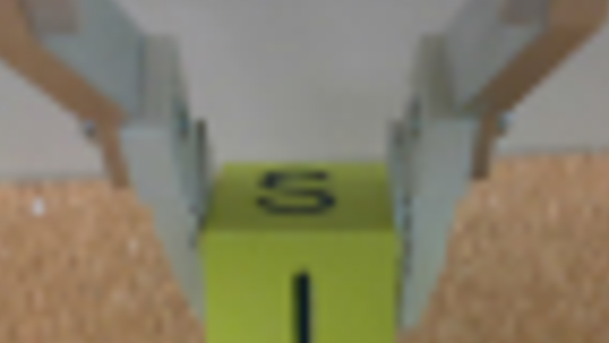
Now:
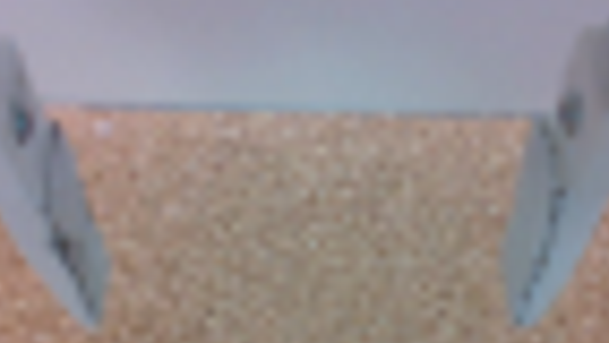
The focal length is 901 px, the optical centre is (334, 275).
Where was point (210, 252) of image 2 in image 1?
out of view
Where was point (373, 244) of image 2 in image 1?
hidden
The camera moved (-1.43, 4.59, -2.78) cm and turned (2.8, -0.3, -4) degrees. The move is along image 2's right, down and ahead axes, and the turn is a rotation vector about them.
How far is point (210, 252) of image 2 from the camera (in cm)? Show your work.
In image 1: out of view, so can't triangulate
Depth by eye ≈ 34.9 cm
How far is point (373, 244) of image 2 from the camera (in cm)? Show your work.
In image 1: hidden, so can't triangulate
Depth by eye ≈ 35.8 cm
